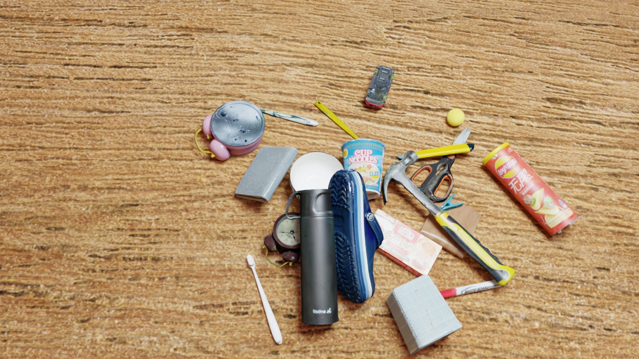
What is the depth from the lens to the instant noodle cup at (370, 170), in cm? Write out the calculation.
Opposite edges: (368, 138), (368, 199)
Physical span parallel to the image plane ≈ 12.8 cm
Span in the image = 199 − 138 = 61 px
Focal length ≈ 460 px
Depth = focal length × physical span ÷ span in the image = 460 × 12.8 ÷ 61 = 96.5 cm
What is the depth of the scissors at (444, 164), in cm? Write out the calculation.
Opposite edges: (412, 180), (471, 129)
Physical span parallel to the image plane ≈ 17.5 cm
Span in the image = √((471 − 412)² + (180 − 129)²) = 78 px
Depth = focal length × physical span ÷ span in the image = 460 × 17.5 ÷ 78 = 103.2 cm
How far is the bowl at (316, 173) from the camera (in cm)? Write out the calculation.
Opposite edges: (290, 168), (343, 168)
Physical span parallel to the image plane ≈ 11.2 cm
Span in the image = 343 − 290 = 53 px
Depth = focal length × physical span ÷ span in the image = 460 × 11.2 ÷ 53 = 97.2 cm
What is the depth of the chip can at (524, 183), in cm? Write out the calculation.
Opposite edges: (492, 151), (565, 226)
Physical span parallel to the image plane ≈ 22.7 cm
Span in the image = √((565 − 492)² + (226 − 151)²) = 105 px
Depth = focal length × physical span ÷ span in the image = 460 × 22.7 ÷ 105 = 99.4 cm
